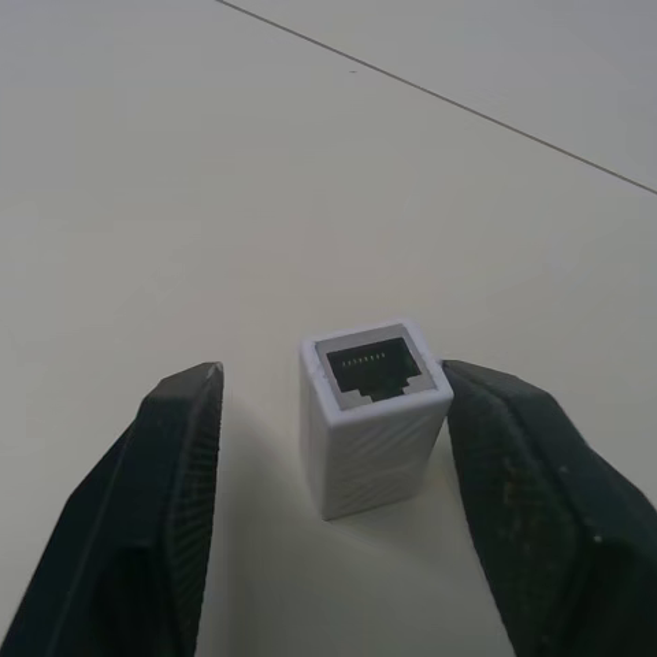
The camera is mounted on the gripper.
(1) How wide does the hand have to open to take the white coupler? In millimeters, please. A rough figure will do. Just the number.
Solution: 26
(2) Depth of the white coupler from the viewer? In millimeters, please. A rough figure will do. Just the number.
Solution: 79
